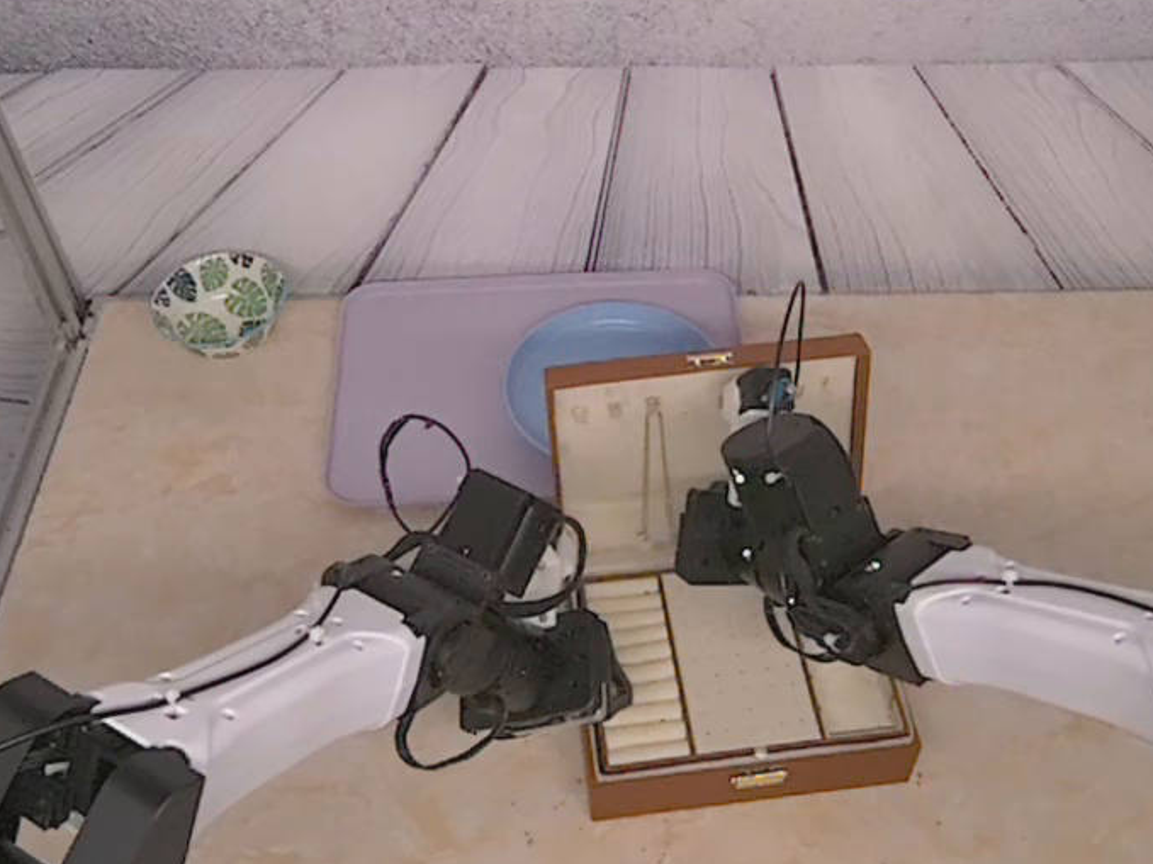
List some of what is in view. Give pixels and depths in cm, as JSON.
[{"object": "green leaf pattern bowl", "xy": [226, 301], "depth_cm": 121.9}]
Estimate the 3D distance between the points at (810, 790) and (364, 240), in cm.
65.2
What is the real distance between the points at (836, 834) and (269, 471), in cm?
55.0
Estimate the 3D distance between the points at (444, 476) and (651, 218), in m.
0.52
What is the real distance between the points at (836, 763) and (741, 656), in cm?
9.8
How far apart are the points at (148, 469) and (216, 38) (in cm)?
37.0
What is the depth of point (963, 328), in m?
1.23
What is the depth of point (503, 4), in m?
1.04
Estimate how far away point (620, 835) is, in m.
0.90
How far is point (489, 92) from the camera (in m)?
1.10
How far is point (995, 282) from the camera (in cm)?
126.1
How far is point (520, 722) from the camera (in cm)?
81.2
